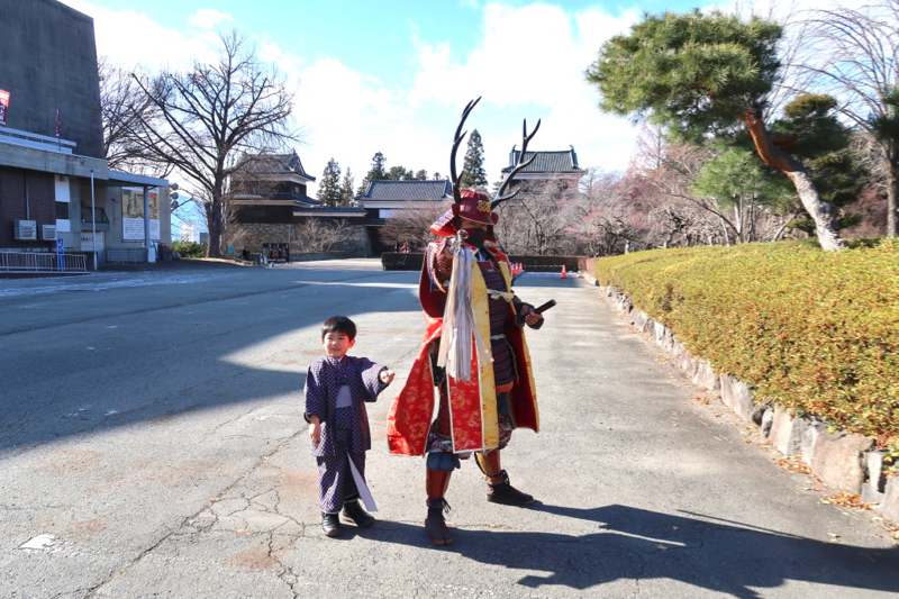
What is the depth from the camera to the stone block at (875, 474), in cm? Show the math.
Opposite edges: (876, 449), (874, 491)
True size across the line of sight: about 22.6 cm
Size in the image = sqrt((876 - 874)^2 + (491 - 449)^2) = 42 px
Focal length: about 590 px
Distance = focal length * true size / size in the image = 590 * 22.6 / 42 = 317.5 cm
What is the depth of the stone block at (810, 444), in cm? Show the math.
Opposite edges: (821, 422), (802, 462)
True size across the line of sight: about 29.0 cm
Size in the image = sqrt((821 - 802)^2 + (462 - 422)^2) = 44 px
Distance = focal length * true size / size in the image = 590 * 29.0 / 44 = 388.9 cm
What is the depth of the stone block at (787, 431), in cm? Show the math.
Opposite edges: (789, 412), (777, 450)
True size across the line of sight: about 28.5 cm
Size in the image = sqrt((789 - 777)^2 + (450 - 412)^2) = 40 px
Distance = focal length * true size / size in the image = 590 * 28.5 / 40 = 420.4 cm
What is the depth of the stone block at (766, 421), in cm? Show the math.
Opposite edges: (769, 408), (764, 437)
True size across the line of sight: about 23.6 cm
Size in the image = sqrt((769 - 764)^2 + (437 - 408)^2) = 29 px
Distance = focal length * true size / size in the image = 590 * 23.6 / 29 = 480.1 cm
